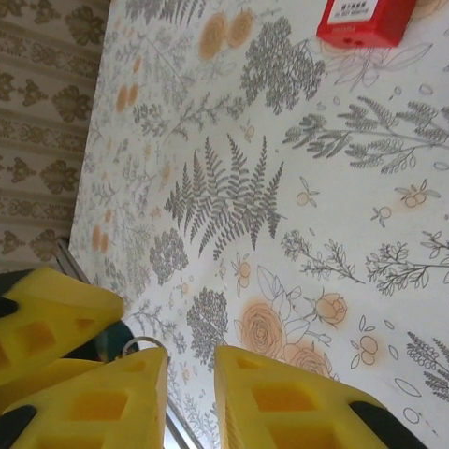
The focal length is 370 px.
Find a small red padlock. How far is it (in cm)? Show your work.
Position in the image: (353, 23)
Edges: (320, 24), (407, 24)
Apparent span = 407 - 320 = 87 px
Actual span ≈ 4.1 cm
Depth = focal length * actual span / apparent span = 370 * 4.1 / 87 = 17.4 cm
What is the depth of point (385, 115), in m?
0.18
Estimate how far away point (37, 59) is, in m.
0.64
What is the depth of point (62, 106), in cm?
68.2
